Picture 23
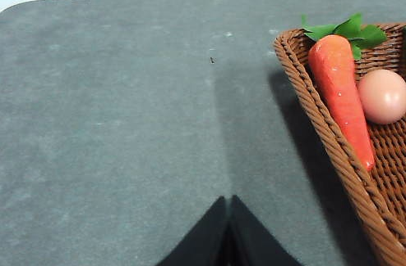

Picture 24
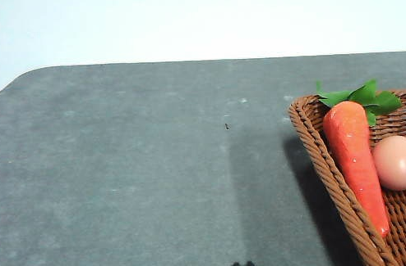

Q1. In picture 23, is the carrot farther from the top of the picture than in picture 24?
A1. no

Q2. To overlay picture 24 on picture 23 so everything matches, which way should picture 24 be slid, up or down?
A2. up

